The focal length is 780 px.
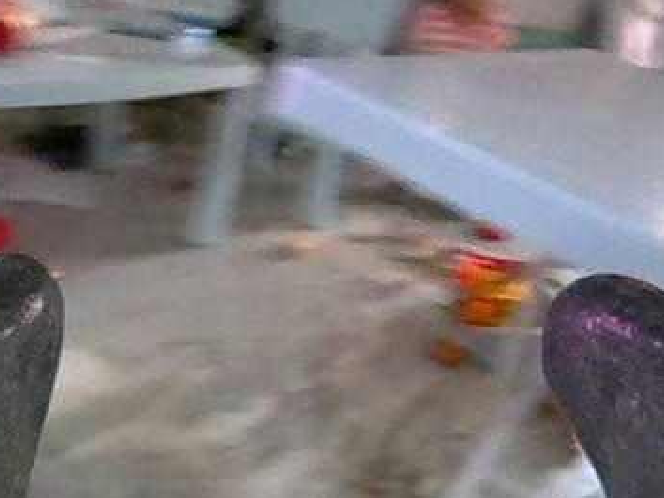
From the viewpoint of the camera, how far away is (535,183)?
543mm

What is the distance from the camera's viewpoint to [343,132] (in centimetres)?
61.5

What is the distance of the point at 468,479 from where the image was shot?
0.990 m

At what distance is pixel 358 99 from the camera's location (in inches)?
23.99

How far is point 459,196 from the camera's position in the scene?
565 mm

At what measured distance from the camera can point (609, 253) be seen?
0.515 meters

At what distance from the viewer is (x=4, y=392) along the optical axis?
0.076 metres
